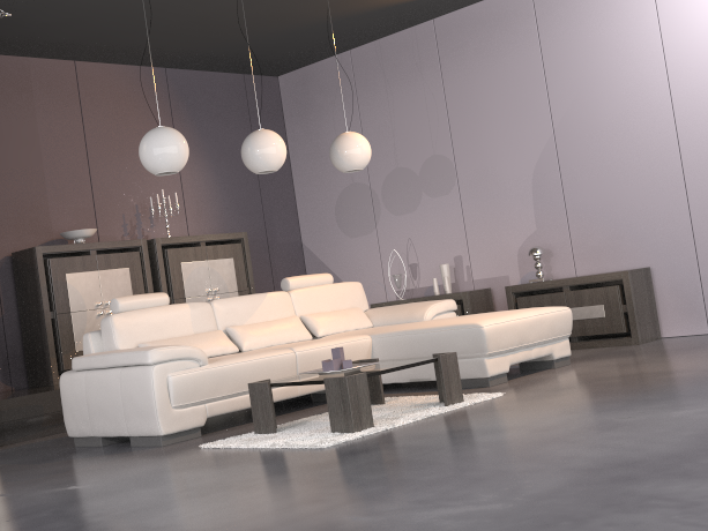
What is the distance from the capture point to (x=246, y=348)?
6618mm

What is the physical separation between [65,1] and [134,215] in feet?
7.67

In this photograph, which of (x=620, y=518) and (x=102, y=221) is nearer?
(x=620, y=518)

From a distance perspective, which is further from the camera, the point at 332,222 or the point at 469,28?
the point at 332,222

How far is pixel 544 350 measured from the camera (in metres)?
6.71

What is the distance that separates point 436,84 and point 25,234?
383 centimetres

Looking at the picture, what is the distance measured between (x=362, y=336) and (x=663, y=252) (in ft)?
8.81

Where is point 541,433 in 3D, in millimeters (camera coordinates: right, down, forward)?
(757, 684, 4242)

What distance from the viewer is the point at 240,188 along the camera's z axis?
391 inches

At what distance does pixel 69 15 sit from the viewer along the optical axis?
7401 mm

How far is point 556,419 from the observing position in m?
4.57

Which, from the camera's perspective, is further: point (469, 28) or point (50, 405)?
point (469, 28)

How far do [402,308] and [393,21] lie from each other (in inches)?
115

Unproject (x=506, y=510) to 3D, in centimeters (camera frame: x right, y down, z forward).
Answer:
(43, 70, 295)

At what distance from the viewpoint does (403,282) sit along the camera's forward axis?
9652mm

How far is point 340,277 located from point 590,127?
3000 mm

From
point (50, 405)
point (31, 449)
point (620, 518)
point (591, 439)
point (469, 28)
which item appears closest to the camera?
point (620, 518)

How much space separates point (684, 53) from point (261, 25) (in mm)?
3324

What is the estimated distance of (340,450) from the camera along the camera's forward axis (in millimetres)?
4482

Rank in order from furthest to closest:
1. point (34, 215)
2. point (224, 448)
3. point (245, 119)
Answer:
point (245, 119) > point (34, 215) > point (224, 448)

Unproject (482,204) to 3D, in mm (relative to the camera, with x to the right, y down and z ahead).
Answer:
(1109, -528, 9019)

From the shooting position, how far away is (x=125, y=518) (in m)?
3.55

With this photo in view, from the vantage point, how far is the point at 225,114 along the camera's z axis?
9907 millimetres
